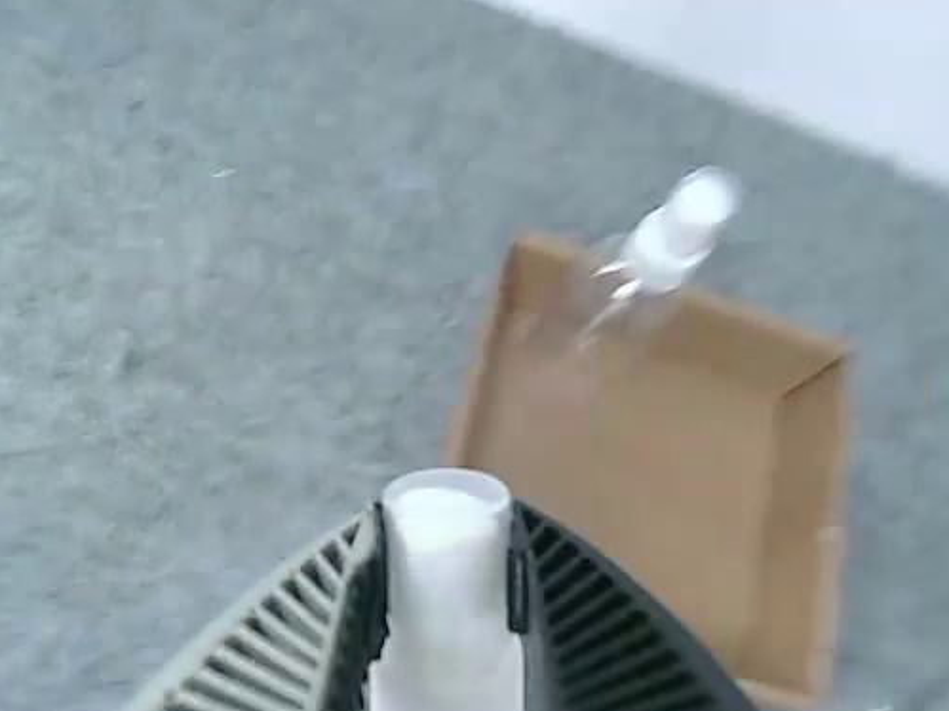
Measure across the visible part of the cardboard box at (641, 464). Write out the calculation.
True size ≈ 15.4 cm
Endpoints: (465, 402), (840, 534)
Size in the image = sqrt((840 - 465)^2 + (534 - 402)^2) = 398 px
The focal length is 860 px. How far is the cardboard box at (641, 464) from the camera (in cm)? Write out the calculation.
Distance from the camera = focal length * true size / size in the image = 860 * 15.4 / 398 = 33.3 cm
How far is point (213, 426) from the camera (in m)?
0.305
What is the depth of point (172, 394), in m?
0.304
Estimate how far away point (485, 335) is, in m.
0.316
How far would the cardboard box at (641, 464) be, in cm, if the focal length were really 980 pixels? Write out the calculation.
Distance from the camera = focal length * true size / size in the image = 980 * 15.4 / 398 = 37.9 cm
